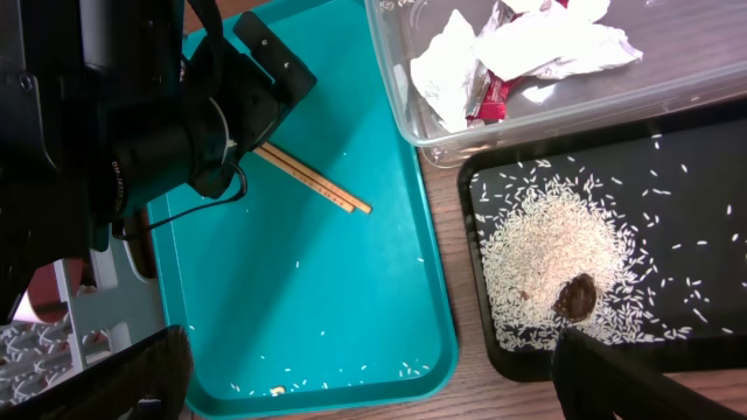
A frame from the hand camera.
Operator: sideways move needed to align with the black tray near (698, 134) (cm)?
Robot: 26.2cm to the right.
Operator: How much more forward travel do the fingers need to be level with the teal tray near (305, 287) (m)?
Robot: Roughly 0.245m.
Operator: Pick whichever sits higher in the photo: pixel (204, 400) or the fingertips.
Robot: The fingertips.
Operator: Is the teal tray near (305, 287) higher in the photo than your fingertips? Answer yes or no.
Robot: Yes.
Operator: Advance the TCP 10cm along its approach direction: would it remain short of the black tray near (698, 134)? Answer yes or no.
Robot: Yes.
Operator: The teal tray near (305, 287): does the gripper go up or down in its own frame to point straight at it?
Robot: Down.
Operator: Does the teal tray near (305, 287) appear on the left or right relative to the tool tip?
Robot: Left.
